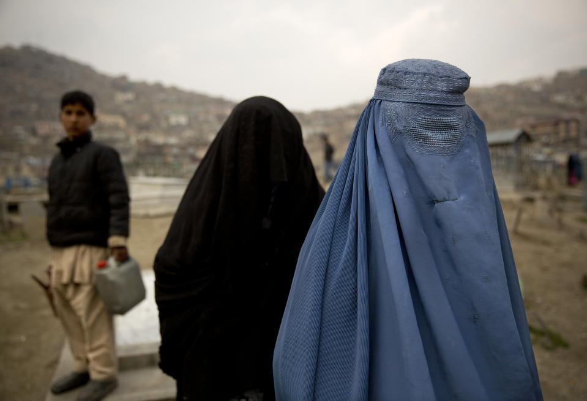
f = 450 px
1. How far away from the viewer does the boy's trousers sit (m)? Digits only.
2.37
2. The boy's black jacket vs point <395, 275>: is the first one farther from the camera? Write 1 for yes and 0 for no.
1
3. Depth check: which is nearer the camera, point <482, 316> or the boy's shoe at pixel <70, 382>?
point <482, 316>
4. How far is the plastic jerry can at pixel <119, 284> away from the boy's black jacket at pixel <86, 194> (m)? Digits only.
0.52
5. How much distance separates the camera from the plastic jerry can (m)? Digits only.
2.26
